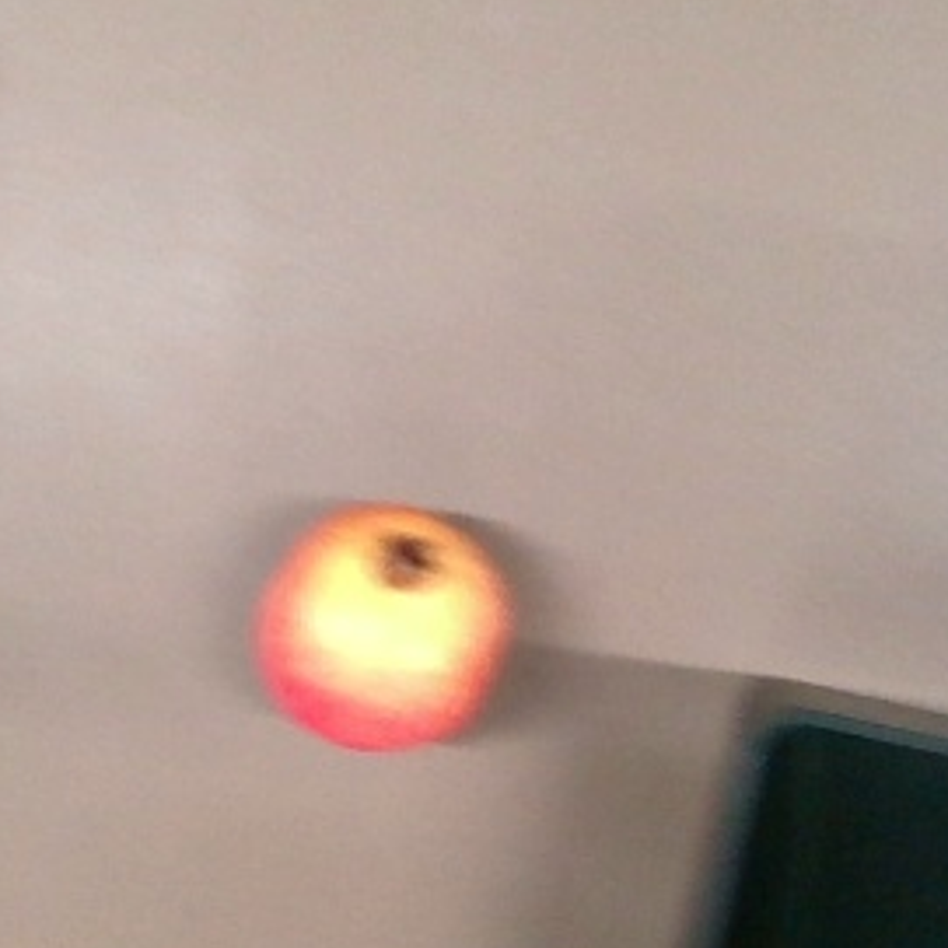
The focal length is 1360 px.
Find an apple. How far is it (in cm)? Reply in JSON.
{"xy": [386, 617], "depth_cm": 40.1}
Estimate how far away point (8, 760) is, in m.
0.509
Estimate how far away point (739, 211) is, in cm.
43.9
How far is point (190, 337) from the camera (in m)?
0.478
